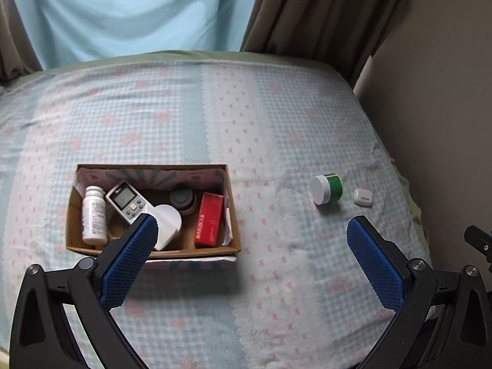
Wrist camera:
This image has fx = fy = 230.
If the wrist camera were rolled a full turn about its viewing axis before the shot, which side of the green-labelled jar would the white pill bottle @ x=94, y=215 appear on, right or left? left
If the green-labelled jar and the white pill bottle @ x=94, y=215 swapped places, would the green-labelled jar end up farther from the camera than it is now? no
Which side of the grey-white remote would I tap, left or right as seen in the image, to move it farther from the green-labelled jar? right
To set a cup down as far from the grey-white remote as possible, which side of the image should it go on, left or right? right
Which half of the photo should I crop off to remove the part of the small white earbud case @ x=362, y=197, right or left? right
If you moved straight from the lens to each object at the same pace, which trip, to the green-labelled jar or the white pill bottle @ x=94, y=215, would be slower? the green-labelled jar
